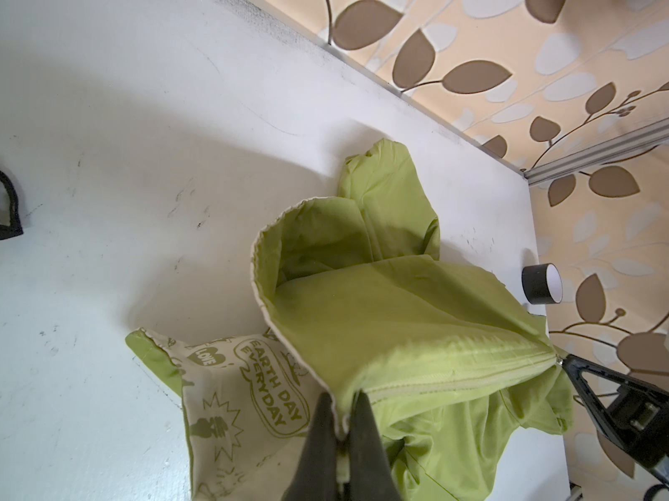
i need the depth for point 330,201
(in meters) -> 0.285
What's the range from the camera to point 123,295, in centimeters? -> 23.3
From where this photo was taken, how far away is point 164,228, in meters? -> 0.257
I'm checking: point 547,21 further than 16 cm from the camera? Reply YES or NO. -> YES
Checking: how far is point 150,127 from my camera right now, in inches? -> 10.4
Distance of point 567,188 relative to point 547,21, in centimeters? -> 49.0
